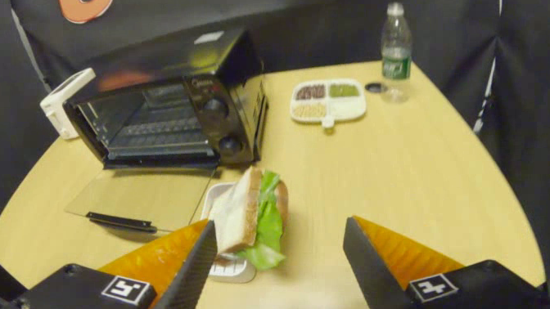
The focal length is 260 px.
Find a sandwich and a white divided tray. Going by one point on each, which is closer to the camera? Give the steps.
Sandwich: pixel (249, 208), depth: about 24.2 cm
White divided tray: pixel (317, 108), depth: about 52.8 cm
Comparison: 24.2 < 52.8
Closer: sandwich
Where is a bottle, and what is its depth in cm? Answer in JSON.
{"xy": [394, 30], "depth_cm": 44.0}
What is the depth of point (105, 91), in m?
0.385
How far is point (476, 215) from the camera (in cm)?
25.3
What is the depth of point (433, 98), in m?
0.500
